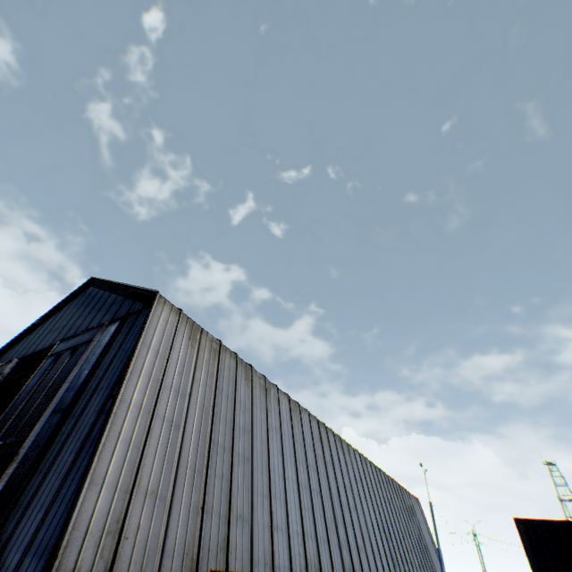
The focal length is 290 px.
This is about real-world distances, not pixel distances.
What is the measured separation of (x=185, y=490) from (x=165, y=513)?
0.97 meters

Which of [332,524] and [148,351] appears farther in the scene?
[332,524]

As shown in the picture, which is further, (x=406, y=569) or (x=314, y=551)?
(x=406, y=569)

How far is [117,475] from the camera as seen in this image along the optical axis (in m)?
8.02

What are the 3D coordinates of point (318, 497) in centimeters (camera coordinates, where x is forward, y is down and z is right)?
(1700, 1256, 194)

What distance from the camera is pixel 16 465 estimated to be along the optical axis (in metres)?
10.3

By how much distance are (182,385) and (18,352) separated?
57.7 ft

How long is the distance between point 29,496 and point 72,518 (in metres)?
3.67

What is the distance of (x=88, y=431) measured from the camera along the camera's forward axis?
30.7 ft

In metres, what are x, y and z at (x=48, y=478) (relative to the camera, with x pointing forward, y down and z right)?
(8.83, 5.95, -7.32)

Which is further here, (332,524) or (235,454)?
(332,524)

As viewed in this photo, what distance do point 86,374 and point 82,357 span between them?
1.33 meters

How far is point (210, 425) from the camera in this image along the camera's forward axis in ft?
39.4

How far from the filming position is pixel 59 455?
30.6 feet

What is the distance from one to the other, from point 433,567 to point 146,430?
3914 centimetres

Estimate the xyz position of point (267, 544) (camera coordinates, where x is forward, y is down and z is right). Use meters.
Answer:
(11.75, 10.63, -0.75)

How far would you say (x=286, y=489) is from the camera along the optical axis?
14.4m

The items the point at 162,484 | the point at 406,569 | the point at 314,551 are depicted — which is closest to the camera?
the point at 162,484

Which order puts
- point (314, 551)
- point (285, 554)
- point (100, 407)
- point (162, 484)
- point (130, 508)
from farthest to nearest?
point (314, 551) > point (285, 554) > point (100, 407) > point (162, 484) > point (130, 508)

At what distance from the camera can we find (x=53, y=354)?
1554 centimetres

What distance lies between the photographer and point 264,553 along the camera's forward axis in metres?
11.4

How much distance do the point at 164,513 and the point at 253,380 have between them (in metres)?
8.09

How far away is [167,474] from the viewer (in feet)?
30.7
